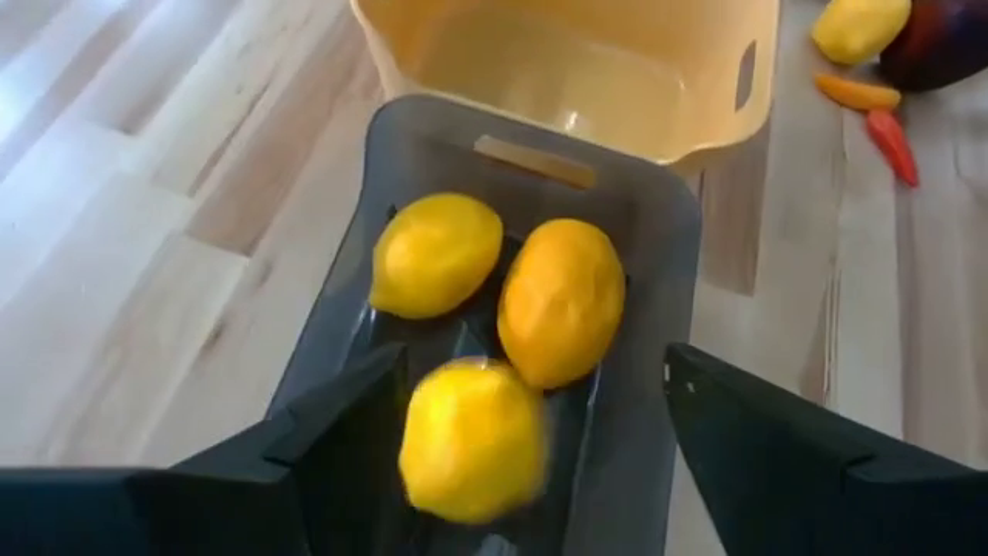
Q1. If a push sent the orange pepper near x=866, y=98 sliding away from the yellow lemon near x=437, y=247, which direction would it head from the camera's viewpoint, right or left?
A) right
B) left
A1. A

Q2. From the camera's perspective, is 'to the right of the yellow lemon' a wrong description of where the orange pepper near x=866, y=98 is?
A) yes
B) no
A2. B

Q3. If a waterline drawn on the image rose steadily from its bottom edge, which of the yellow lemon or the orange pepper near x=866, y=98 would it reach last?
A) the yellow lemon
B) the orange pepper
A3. B

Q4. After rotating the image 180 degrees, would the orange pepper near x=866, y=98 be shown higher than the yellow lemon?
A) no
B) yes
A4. A

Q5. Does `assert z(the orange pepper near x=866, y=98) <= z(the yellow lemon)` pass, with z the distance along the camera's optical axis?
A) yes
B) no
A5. B

